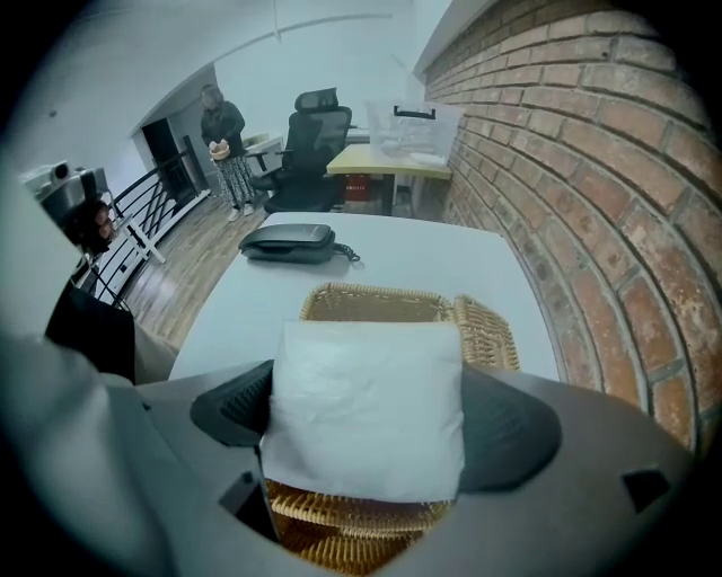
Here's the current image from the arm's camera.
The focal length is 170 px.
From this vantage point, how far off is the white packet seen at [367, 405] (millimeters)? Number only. 61
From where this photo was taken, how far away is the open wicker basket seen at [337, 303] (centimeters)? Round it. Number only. 16
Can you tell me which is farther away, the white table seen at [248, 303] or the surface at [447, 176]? surface at [447, 176]
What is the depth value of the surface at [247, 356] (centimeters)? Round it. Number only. 20
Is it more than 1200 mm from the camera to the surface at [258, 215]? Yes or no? Yes
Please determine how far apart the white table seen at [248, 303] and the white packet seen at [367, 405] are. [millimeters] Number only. 262
